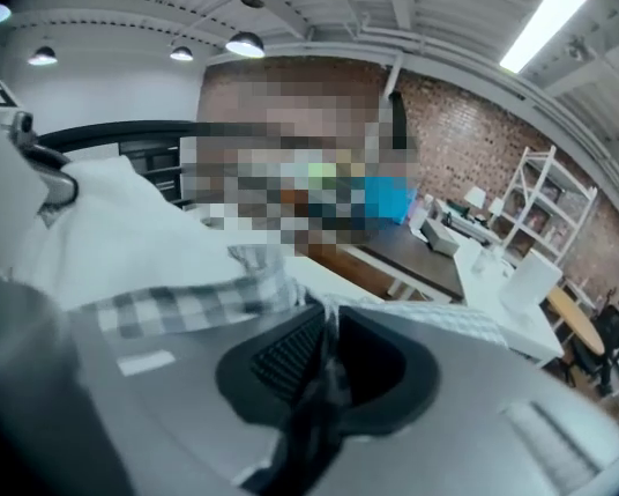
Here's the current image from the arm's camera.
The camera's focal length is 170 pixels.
- Next, the distance between the point at 483,236 and the point at 347,266. I need it in m. Digits only.
= 1.53
- Camera distance of the point at 330,264 (m)? Digits only.
= 1.73
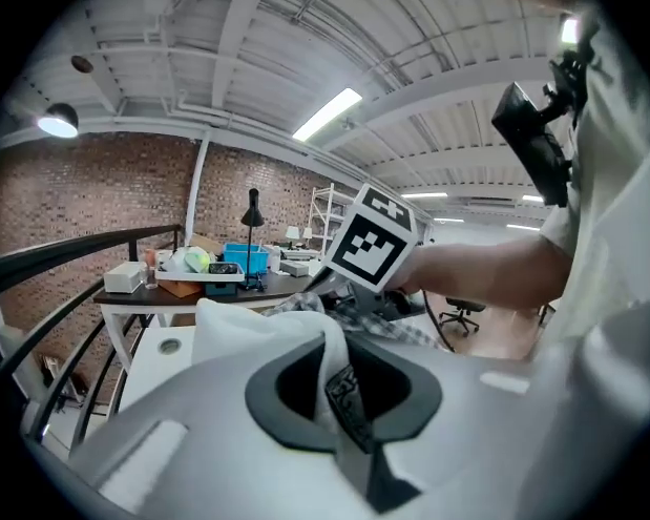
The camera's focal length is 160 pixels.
- Next, the distance between the point at 413,147 and the point at 228,170. I need it in m. Digits only.
= 3.42
- Camera distance of the point at 225,281 (m)? Digits only.
= 0.63
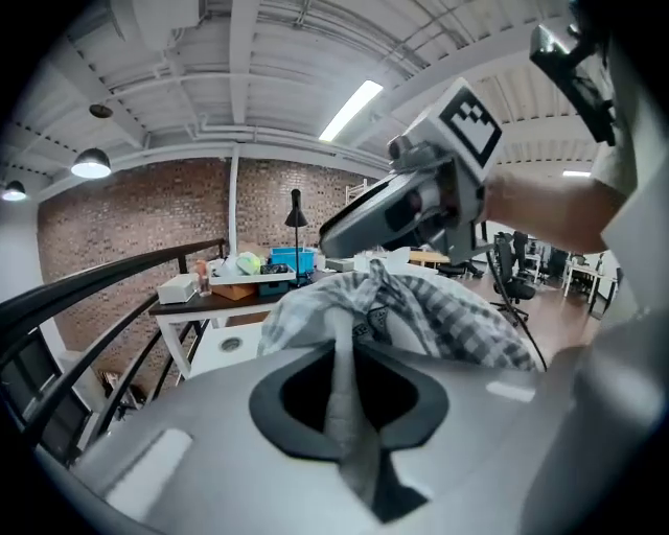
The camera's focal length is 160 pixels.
- Next, the distance between the point at 255,320 and the point at 359,261. I need it in m. Digits only.
= 1.45
- Camera distance of the point at 241,212 (m)? Digits only.
= 2.39
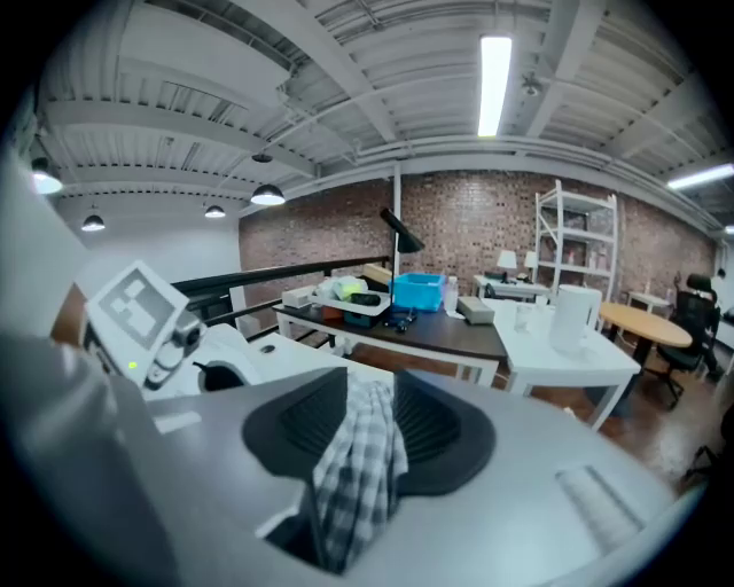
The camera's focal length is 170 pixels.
- Next, the distance between the point at 482,224 and the point at 348,149. I need it in m. Digits only.
= 2.54
- Camera distance of the point at 528,241 (m)? Digits only.
= 1.95
